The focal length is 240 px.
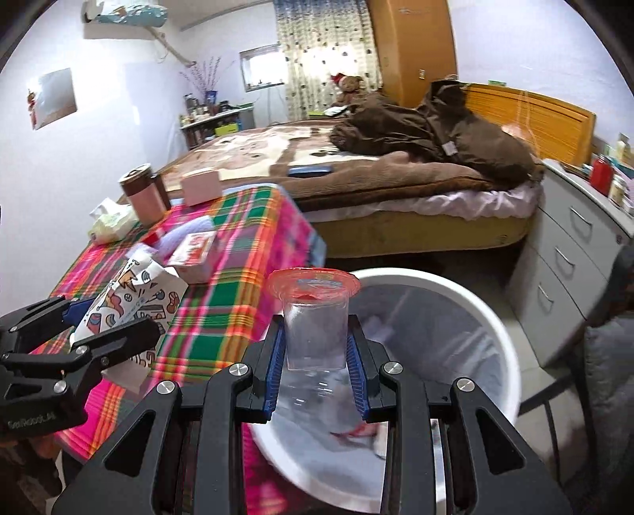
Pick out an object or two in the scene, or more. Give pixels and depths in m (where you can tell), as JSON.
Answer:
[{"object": "clear plastic cup", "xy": [316, 329]}, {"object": "white bin", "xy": [456, 289], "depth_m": 0.223}, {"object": "bed", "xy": [396, 190], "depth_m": 0.593}]

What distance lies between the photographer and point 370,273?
0.859ft

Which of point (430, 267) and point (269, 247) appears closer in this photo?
point (269, 247)

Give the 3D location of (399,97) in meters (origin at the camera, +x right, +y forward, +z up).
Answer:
(0.735, 1.579, 1.366)

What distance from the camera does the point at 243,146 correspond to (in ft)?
4.021

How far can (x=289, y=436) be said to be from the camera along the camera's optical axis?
0.159m

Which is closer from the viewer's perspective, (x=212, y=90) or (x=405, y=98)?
(x=405, y=98)

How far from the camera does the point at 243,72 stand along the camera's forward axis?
2.012m

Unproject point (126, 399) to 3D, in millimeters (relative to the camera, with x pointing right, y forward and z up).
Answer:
(-188, 165, -139)

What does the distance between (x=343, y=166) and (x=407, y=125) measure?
1.000 feet

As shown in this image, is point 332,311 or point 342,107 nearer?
point 332,311

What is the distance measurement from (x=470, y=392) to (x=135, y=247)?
0.398 metres

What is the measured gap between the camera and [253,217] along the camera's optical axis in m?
0.402

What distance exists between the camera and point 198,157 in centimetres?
117.9

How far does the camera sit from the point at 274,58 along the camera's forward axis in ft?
6.301

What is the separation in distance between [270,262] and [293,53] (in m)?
2.644

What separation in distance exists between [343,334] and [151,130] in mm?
2399

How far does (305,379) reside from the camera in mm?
210
